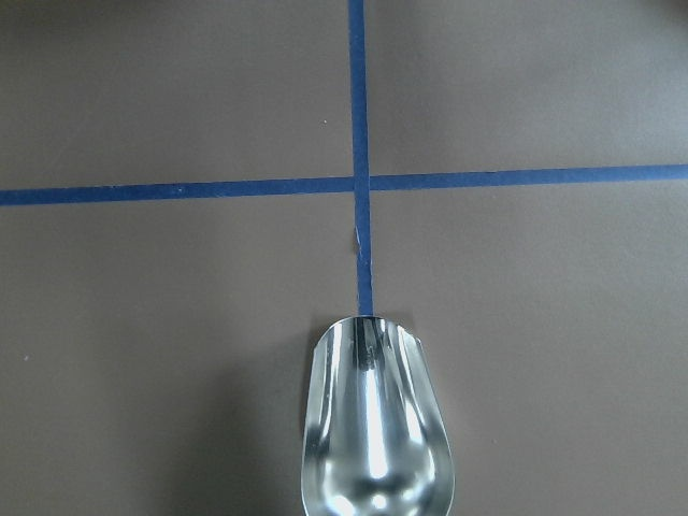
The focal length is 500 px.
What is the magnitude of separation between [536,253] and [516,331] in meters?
0.057

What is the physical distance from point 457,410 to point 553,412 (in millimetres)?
70

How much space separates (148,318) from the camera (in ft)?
1.082

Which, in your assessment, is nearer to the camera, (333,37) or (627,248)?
(333,37)

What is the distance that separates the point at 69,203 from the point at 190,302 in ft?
0.326

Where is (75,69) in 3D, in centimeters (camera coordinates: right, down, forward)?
(-17.0, -11.8, 31.2)

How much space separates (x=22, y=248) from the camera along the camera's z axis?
0.319 meters

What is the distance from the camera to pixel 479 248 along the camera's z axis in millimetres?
342

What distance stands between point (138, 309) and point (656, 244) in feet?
1.184

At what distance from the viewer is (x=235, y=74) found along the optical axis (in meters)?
0.320

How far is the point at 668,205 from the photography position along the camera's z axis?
1.147ft

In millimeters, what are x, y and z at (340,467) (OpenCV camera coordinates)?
(-3, 136, 321)

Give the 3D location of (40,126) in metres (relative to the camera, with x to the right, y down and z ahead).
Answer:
(-0.193, -0.082, 0.314)

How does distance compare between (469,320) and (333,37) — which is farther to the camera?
(469,320)

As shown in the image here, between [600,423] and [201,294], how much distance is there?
0.298 metres

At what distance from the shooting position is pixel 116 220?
32.3 cm

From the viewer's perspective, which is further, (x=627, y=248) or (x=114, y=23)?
(x=627, y=248)

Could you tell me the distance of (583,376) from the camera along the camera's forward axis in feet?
1.168

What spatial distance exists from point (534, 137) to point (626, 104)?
0.224 feet

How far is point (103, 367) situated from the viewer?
33.0 cm

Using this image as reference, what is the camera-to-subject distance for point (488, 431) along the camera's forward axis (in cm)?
35.5
